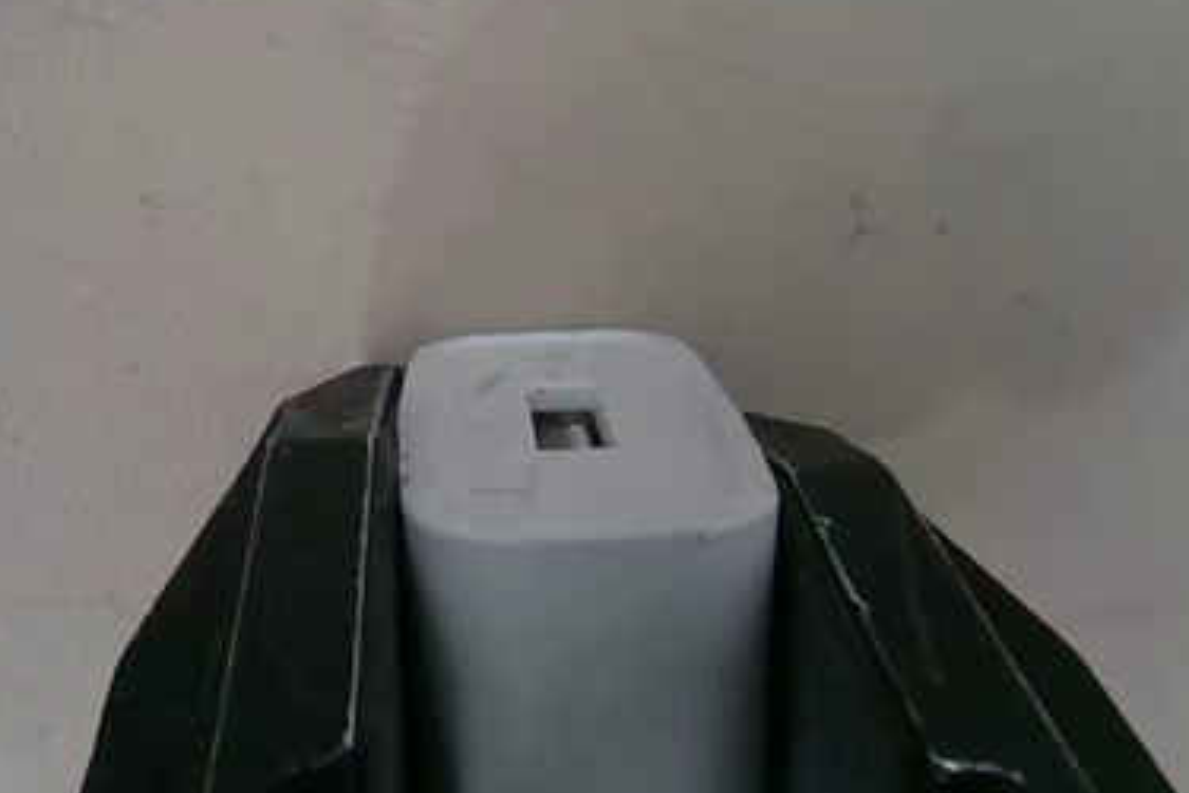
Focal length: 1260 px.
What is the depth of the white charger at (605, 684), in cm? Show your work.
True span ≈ 2.0 cm
Opposite edges: (427, 691), (763, 678)
Span in the image = √((763 − 427)² + (691 − 678)²) = 336 px
Distance from the camera = focal length × true span ÷ span in the image = 1260 × 2.0 ÷ 336 = 7.5 cm
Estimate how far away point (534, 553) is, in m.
0.07
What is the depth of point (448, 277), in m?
0.10
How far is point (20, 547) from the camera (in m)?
0.11
